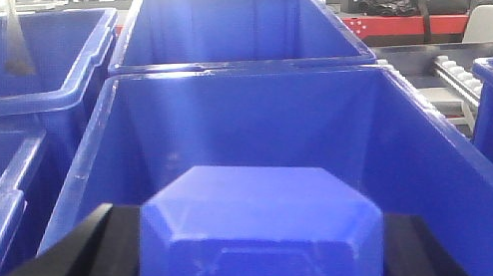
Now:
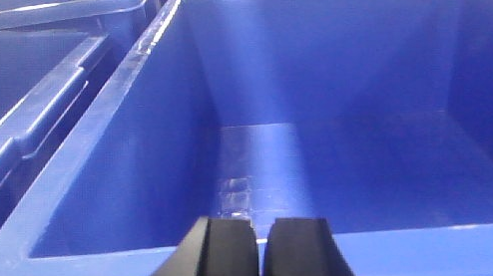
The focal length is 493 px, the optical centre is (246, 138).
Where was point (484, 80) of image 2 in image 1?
[391, 168]
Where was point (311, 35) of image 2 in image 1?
[242, 115]
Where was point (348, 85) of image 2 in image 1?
[275, 158]
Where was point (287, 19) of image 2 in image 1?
[220, 101]
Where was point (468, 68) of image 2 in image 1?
[379, 152]
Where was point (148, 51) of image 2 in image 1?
[86, 171]
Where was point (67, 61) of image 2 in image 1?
[5, 180]
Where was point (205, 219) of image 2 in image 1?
on the gripper
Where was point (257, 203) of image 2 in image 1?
out of view
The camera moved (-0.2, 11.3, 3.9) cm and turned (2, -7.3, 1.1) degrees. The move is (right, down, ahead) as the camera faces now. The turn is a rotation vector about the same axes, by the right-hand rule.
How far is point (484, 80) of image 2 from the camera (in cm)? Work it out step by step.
In image 1: (391, 168)
Lens distortion: small
Without the rotation = (391, 168) rotated by (-2, 7.3, -1.1) degrees = (464, 184)
Shift in y = 184 − 80 = 104 px
Pixels from centre = 184 − 138 = 46 px
Depth = (focal length × move down − pixels from centre × move ahead) ÷ shift = (493 × 11.3 − 46 × 3.9) ÷ 104 = (5570.9 − 179.4) ÷ 104 = 5391.5 ÷ 104 = 51.8 cm
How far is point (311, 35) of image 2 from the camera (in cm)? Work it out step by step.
In image 1: (242, 115)
Lens distortion: small
Without the rotation = (242, 115) rotated by (-2, 7.3, -1.1) degrees = (305, 132)
Shift in y = 132 − 35 = 97 px
Pixels from centre = 132 − 138 = -6 px
Depth = (focal length × move down − pixels from centre × move ahead) ÷ shift = (493 × 11.3 − (-6) × 3.9) ÷ 97 = (5570.9 − (-23.4)) ÷ 97 = 5594.3 ÷ 97 = 57.7 cm
